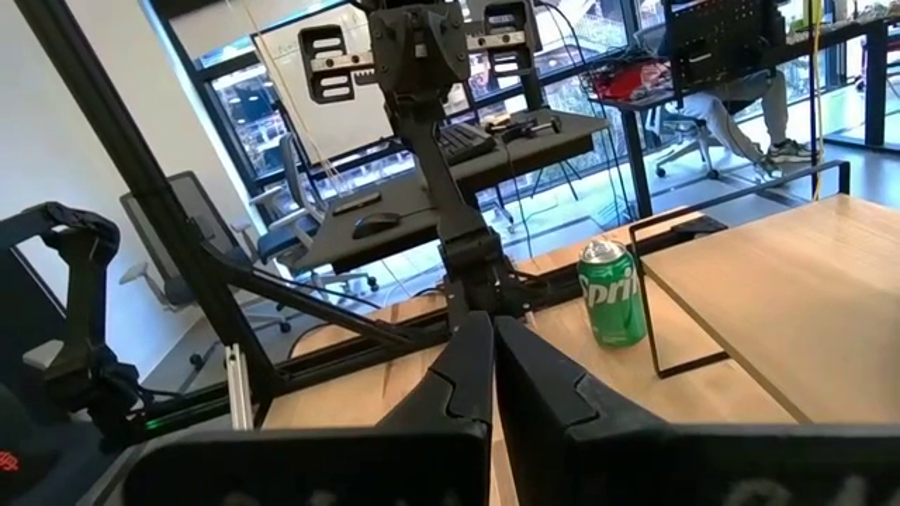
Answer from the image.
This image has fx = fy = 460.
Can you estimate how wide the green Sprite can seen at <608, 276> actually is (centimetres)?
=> Around 6.1 cm across.
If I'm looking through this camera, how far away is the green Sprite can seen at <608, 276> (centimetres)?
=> Roughly 50.8 cm.
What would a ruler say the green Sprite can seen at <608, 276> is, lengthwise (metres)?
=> 0.130 m or so.
